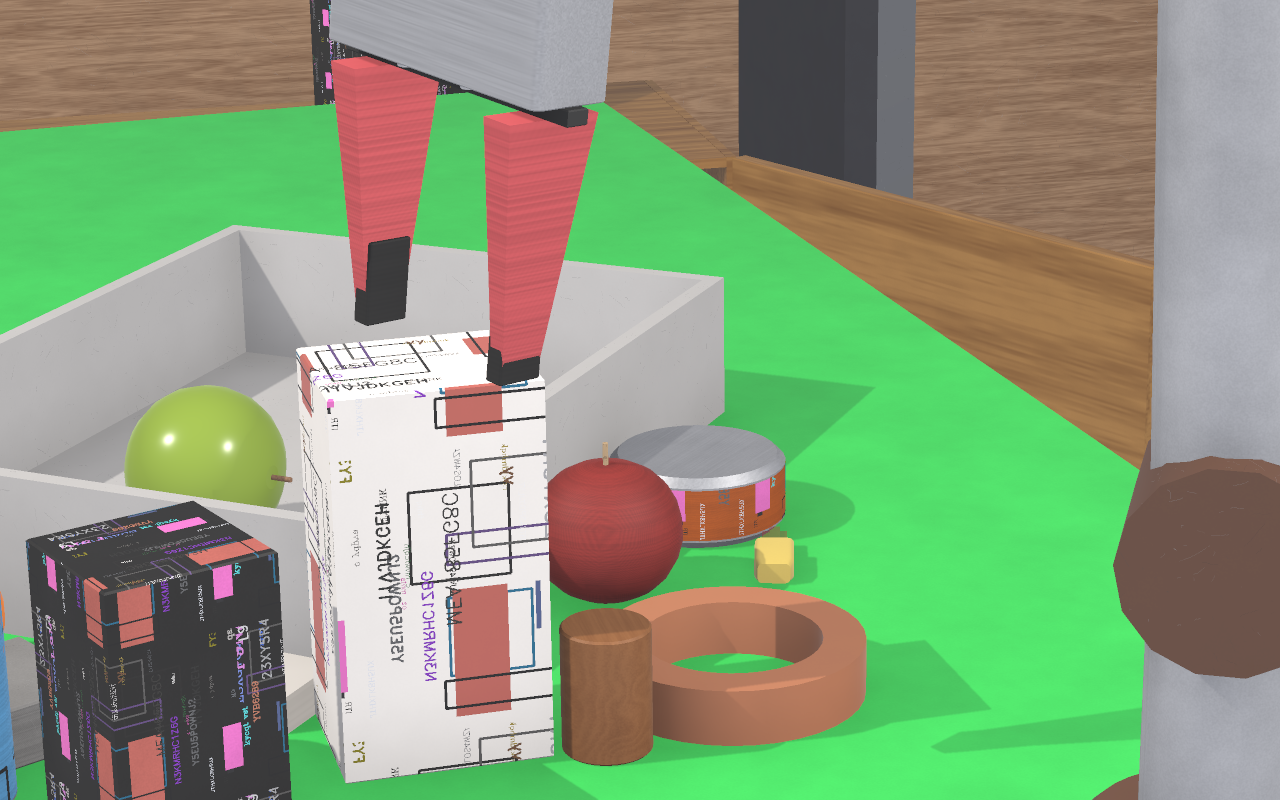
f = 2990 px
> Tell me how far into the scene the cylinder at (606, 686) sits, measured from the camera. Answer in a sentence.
Along the camera's viewing axis, the cylinder at (606, 686) is 117.7 centimetres out.
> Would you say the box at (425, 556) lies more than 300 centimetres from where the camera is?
No
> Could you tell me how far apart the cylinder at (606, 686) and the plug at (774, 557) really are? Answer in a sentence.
The Euclidean distance from the cylinder at (606, 686) to the plug at (774, 557) measures 21.0 centimetres.
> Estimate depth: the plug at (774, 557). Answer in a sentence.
The range from the camera to the plug at (774, 557) is 136.9 centimetres.
